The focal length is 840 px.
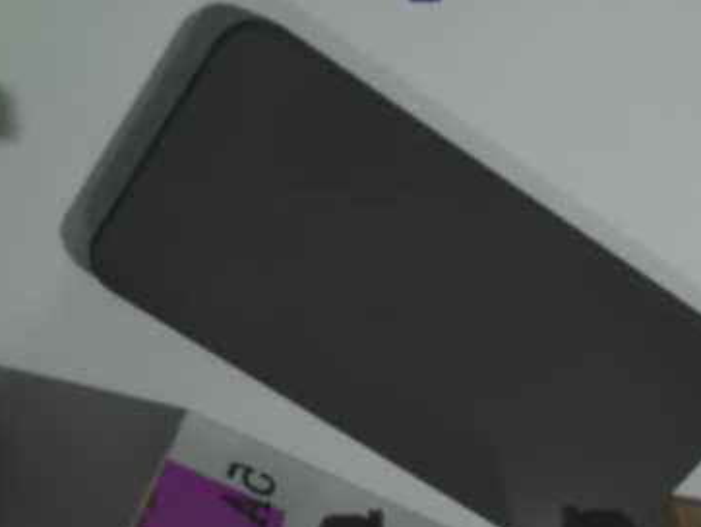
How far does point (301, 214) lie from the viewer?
0.182m

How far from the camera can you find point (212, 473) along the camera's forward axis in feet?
0.636

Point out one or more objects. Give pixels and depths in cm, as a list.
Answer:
- phone (415, 295): 18.8 cm

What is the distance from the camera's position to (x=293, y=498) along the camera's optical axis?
0.200 m

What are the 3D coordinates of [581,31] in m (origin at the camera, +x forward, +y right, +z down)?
(0.174, 0.049, -0.049)

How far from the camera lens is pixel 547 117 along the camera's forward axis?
0.592 ft

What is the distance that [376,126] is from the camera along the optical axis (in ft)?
0.574

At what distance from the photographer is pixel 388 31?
0.176m

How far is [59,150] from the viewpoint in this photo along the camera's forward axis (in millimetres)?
189

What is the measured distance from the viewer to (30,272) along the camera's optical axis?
199 mm
